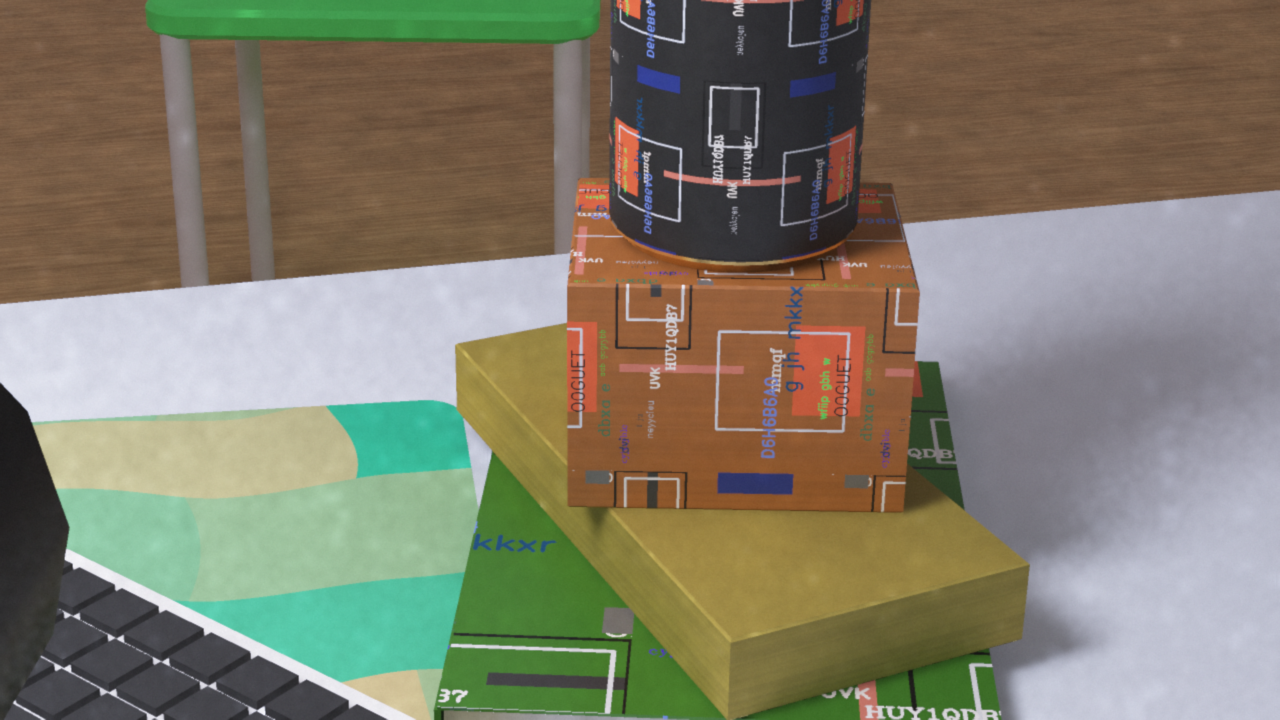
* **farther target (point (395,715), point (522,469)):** point (522,469)
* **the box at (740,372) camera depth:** 623 millimetres
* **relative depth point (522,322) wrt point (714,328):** 230 millimetres
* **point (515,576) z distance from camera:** 660 millimetres
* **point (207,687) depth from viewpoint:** 593 millimetres
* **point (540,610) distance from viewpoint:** 643 millimetres
